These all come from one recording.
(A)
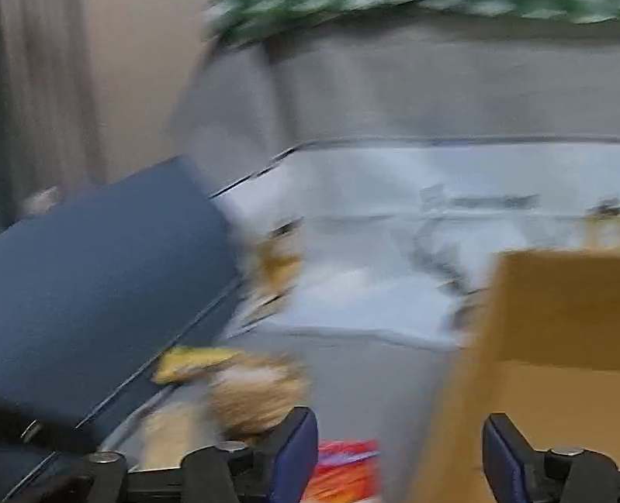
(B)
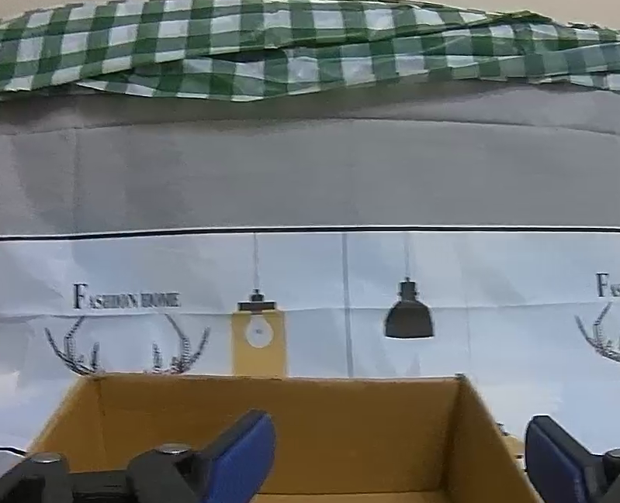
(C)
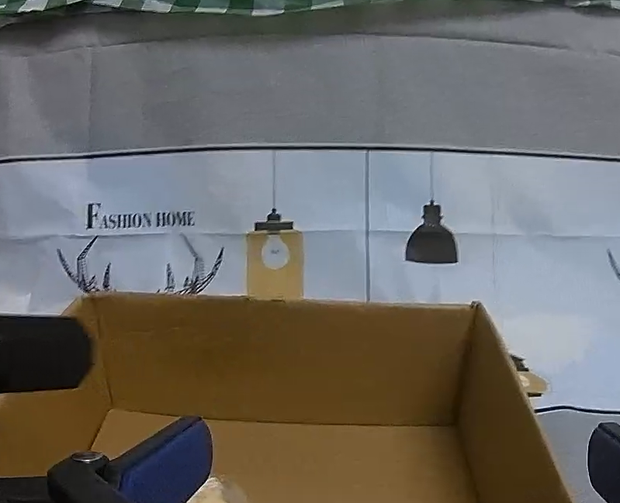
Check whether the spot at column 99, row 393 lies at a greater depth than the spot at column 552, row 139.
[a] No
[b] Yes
[a]
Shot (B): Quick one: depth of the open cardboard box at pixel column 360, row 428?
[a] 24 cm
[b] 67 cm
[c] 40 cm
[c]
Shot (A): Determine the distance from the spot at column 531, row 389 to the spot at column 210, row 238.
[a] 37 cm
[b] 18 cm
[a]
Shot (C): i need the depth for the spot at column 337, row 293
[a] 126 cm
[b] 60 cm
[b]
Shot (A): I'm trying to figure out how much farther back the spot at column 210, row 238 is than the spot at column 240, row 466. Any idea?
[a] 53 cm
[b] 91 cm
[a]
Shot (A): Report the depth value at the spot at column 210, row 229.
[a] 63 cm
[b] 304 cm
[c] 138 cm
[a]
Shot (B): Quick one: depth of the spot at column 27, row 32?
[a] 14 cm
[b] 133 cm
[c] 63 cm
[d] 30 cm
[c]
